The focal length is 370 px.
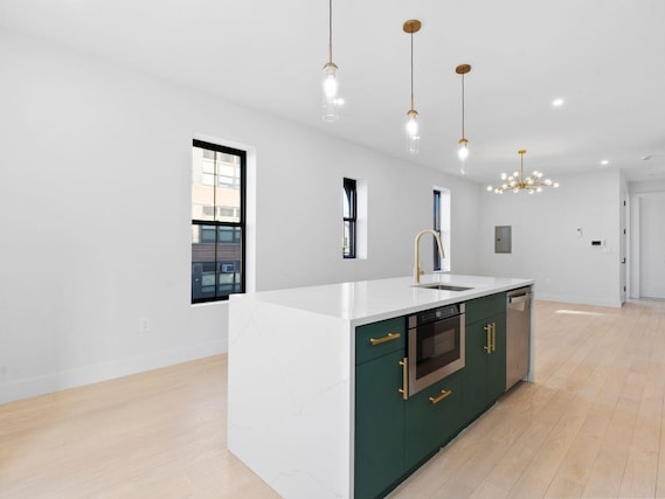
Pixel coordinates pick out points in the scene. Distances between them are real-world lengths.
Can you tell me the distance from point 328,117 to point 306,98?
1.84 metres

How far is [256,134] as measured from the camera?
413cm

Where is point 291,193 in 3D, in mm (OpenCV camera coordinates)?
(-498, -682, 4481)

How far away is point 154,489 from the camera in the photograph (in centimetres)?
169

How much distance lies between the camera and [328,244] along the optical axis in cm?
495

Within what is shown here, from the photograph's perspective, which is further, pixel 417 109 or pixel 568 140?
pixel 568 140

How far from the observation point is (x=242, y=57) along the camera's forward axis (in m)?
3.04

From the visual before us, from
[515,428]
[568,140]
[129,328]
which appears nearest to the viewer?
[515,428]

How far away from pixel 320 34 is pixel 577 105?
120 inches

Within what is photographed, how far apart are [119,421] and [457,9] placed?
3431 mm

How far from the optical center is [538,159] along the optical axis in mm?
6359

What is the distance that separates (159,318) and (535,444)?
10.1 ft

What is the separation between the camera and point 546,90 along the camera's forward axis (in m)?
3.61

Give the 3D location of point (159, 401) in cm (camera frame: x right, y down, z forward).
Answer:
(-124, 109, 264)

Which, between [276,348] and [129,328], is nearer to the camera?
[276,348]

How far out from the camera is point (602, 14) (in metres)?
2.45

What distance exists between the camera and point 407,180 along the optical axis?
643cm

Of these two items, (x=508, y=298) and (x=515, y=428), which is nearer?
(x=515, y=428)

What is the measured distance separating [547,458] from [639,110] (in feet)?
13.4

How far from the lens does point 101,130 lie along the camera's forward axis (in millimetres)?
3050

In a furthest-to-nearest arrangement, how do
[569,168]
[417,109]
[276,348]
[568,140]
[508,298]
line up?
[569,168] → [568,140] → [417,109] → [508,298] → [276,348]

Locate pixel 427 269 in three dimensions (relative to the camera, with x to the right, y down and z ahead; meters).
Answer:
(1.77, 0.37, 6.87)

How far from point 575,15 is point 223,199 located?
3.40 meters
